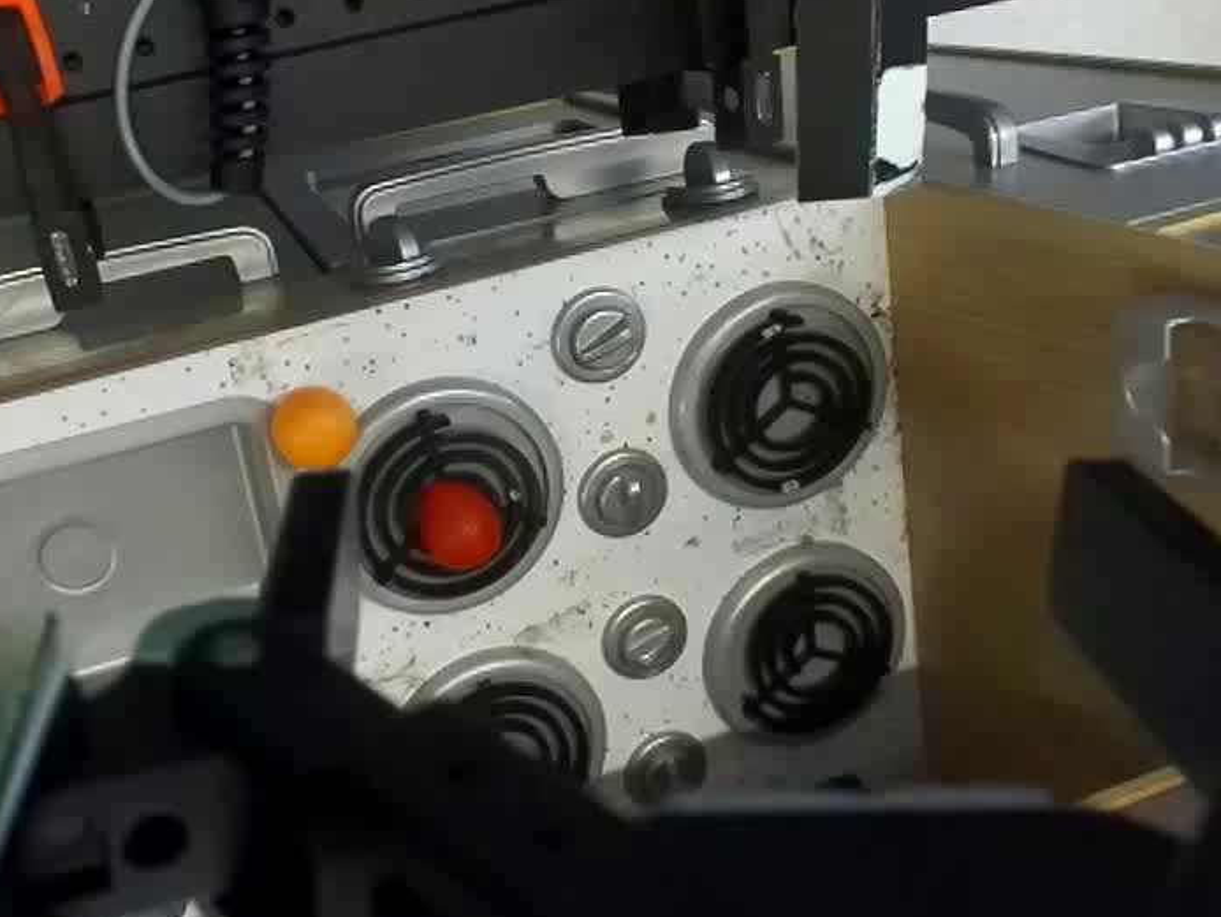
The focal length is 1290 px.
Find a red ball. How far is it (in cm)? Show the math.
Position in the image: (456, 513)
Edges: (459, 481), (459, 571)
Span in the image = 571 - 481 = 90 px
Actual span ≈ 4.7 cm
Distance = focal length · actual span / span in the image = 1290 · 4.7 / 90 = 67.4 cm
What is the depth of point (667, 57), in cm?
52.1
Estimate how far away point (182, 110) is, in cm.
46.9
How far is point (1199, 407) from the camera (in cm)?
52.3
